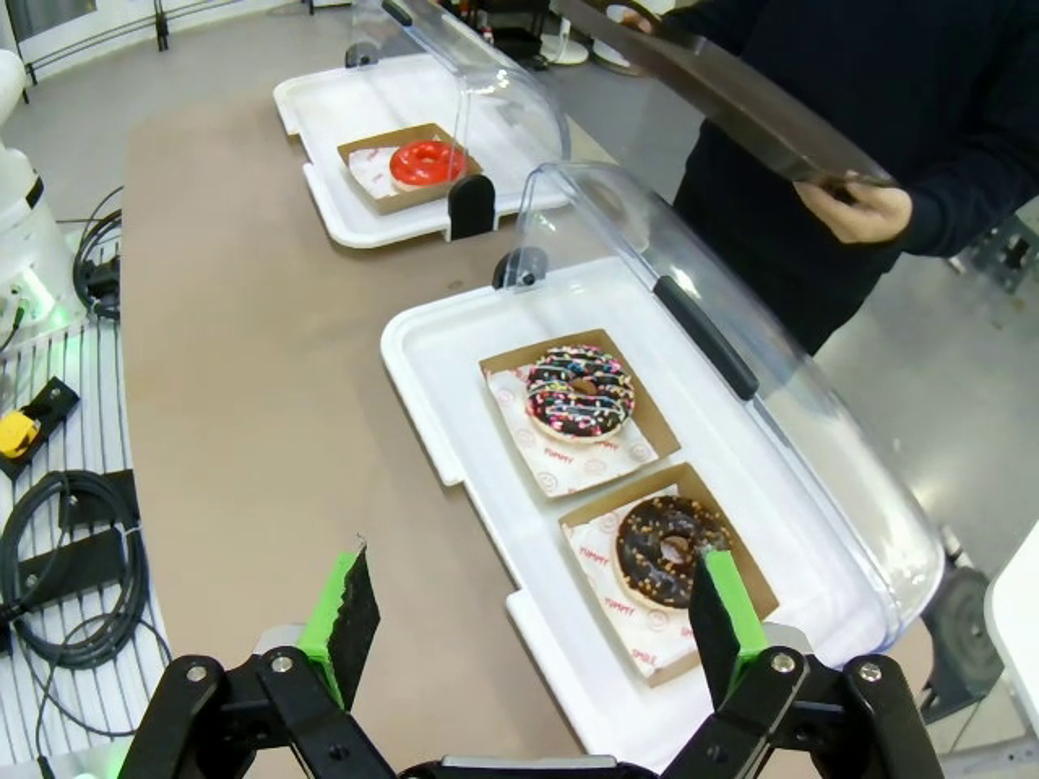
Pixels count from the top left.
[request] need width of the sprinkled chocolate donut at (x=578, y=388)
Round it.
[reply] 9 centimeters.
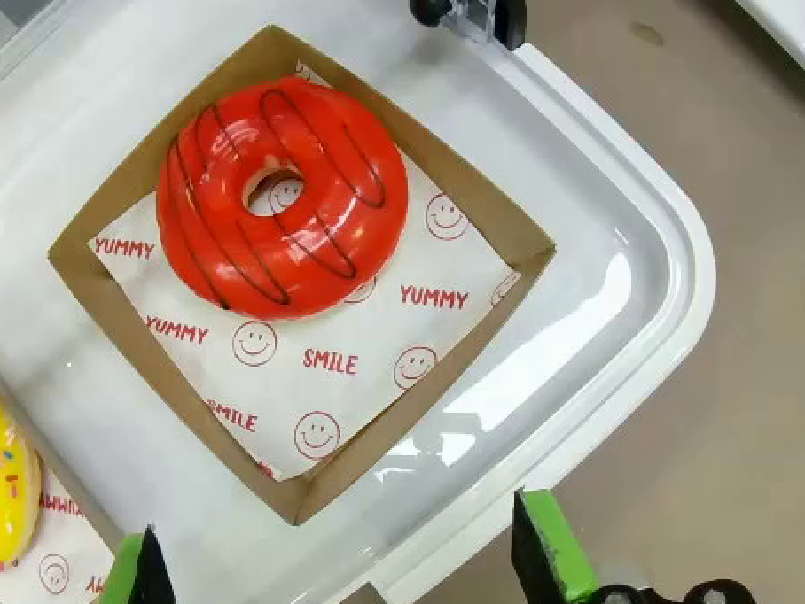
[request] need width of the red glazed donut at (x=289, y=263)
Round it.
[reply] 9 centimeters.
